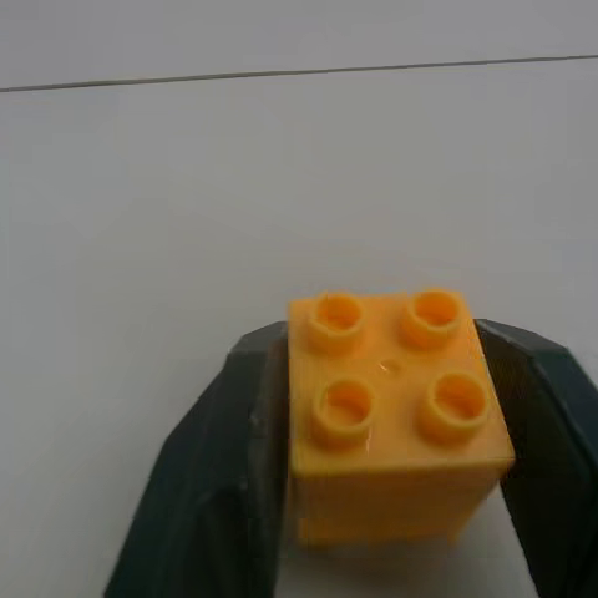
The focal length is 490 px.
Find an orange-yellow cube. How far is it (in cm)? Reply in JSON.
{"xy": [400, 442], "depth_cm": 7.1}
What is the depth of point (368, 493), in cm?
7.5
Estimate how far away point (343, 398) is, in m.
0.075
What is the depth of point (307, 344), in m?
0.083
